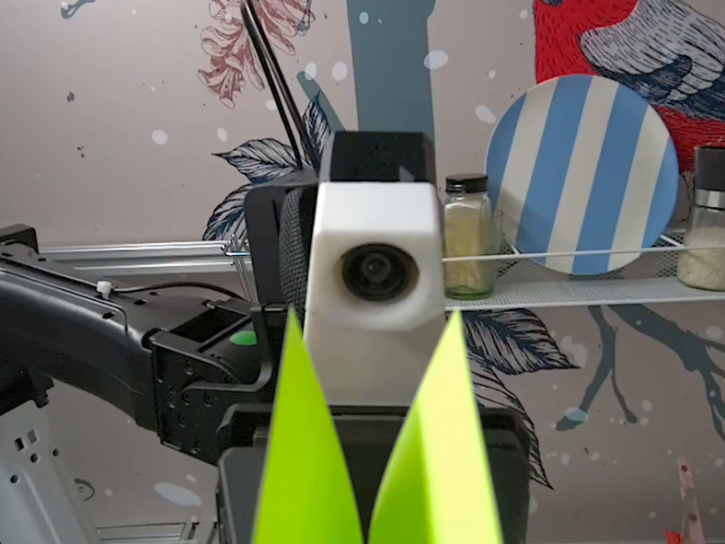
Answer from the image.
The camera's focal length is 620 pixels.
Point (284, 152) is it farther from camera than point (10, 321)? Write 1 for yes and 0 for no.
1

Point (480, 279) is it farther from camera than point (384, 246)? Write 1 for yes and 0 for no.
1

Could you tell me how far apart point (480, 279) and point (248, 132) really are, in mm? Just the number.
293

How far back from the lens is point (248, 132), in mm? Just the number.
695

What distance separates point (567, 232) from the camera, in mm? Just the number.
662

From where this photo was taken, how far away is point (102, 228), in mm? Just the number.
725

